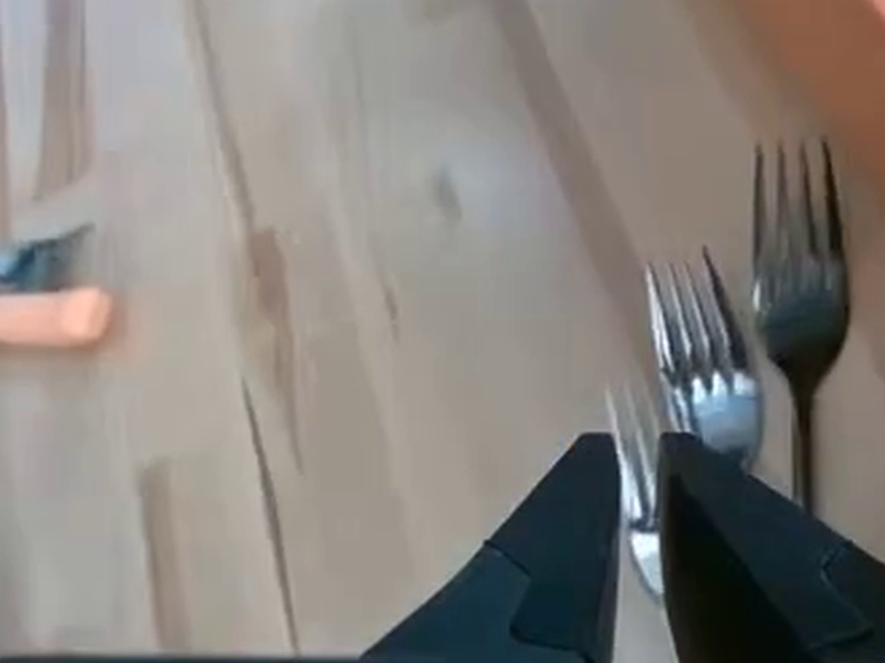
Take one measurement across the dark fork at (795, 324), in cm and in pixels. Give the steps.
Physical size: about 2.4 cm
Edge pixels: (754, 324), (848, 324)
Size in the image = 848 - 754 = 94 px
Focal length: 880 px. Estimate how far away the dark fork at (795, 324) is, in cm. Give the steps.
Distance = focal length * physical size / size in the image = 880 * 2.4 / 94 = 22.5 cm
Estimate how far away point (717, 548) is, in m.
0.079
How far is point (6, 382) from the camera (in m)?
0.311
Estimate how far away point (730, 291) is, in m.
0.236
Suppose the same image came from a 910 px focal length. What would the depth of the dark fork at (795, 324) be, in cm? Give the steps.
Distance = focal length * physical size / size in the image = 910 * 2.4 / 94 = 23.2 cm
